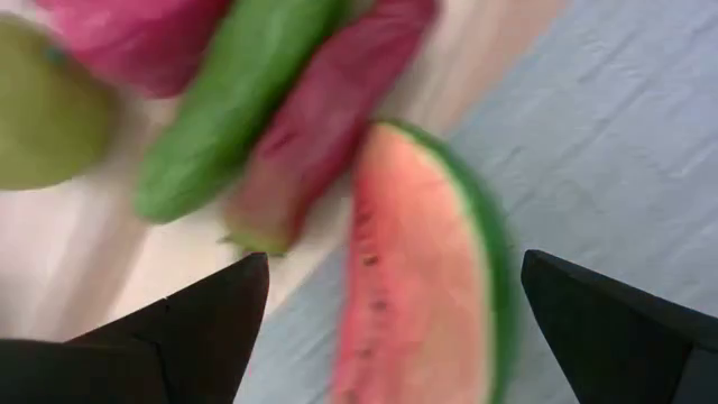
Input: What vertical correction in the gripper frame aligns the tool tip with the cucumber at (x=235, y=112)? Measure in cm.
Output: It's 4.1 cm up in the gripper's frame.
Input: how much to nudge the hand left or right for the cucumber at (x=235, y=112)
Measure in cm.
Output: I'd say 5.9 cm to the left.
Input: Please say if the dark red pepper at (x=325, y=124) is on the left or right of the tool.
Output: left
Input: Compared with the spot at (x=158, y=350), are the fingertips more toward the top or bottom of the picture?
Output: The fingertips are nearer the top of the picture than the spot at (x=158, y=350).
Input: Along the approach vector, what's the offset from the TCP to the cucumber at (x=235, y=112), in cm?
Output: 4.7 cm along the approach axis.
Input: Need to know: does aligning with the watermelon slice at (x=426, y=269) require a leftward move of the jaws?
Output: nope
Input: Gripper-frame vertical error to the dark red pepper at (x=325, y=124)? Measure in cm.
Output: You'd move 3.8 cm up.
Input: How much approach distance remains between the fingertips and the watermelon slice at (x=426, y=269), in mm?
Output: 7 mm more.
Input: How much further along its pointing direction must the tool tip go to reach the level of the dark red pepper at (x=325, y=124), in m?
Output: It's 0.036 m.
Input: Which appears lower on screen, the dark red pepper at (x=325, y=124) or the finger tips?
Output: The finger tips are lower in the camera image.
